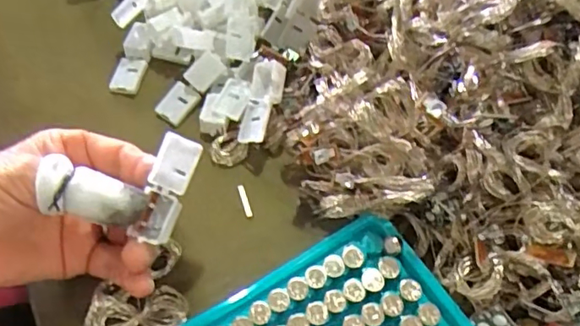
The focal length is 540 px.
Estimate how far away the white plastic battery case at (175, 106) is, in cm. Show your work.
Edge pixels: (192, 87), (164, 120)
Physical size: about 2.9 cm
Apparent size = sqrt((192 - 164)^2 + (120 - 87)^2) = 43 px
Distance = focal length * physical size / apparent size = 540 * 2.9 / 43 = 36.4 cm
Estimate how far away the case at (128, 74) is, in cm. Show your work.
Edge pixels: (135, 59), (120, 94)
Physical size: about 2.6 cm
Apparent size = sqrt((135 - 120)^2 + (94 - 59)^2) = 38 px
Distance = focal length * physical size / apparent size = 540 * 2.6 / 38 = 36.9 cm
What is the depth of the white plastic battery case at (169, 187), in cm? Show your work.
Edge pixels: (186, 138), (145, 242)
Physical size: about 5.8 cm
Apparent size = sqrt((186 - 145)^2 + (242 - 138)^2) = 112 px
Distance = focal length * physical size / apparent size = 540 * 5.8 / 112 = 28.0 cm
